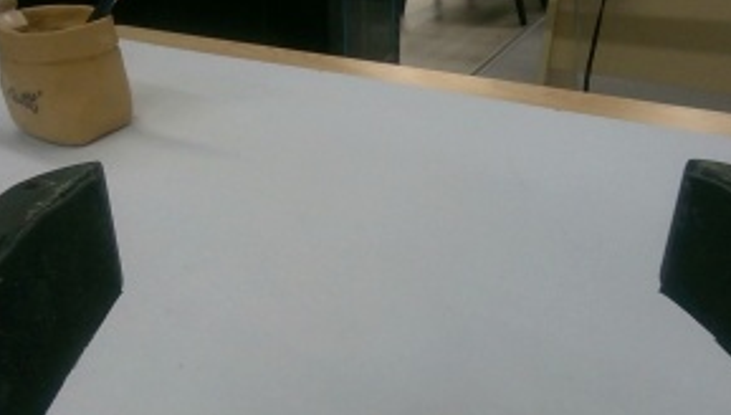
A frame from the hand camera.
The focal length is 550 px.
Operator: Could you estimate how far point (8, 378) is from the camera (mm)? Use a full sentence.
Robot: Seen from the camera, point (8, 378) lies at a depth of 61 mm.
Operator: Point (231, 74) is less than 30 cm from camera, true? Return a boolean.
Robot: False
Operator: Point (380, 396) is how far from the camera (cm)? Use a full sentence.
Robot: From the viewpoint of this photo, point (380, 396) is 19.3 cm away.
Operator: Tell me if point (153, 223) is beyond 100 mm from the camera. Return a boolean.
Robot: True
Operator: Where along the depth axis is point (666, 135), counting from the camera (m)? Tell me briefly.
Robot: Point (666, 135) sits 0.362 m from the camera.
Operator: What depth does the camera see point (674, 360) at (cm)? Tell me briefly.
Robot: Point (674, 360) appears at a camera distance of 20.4 cm.
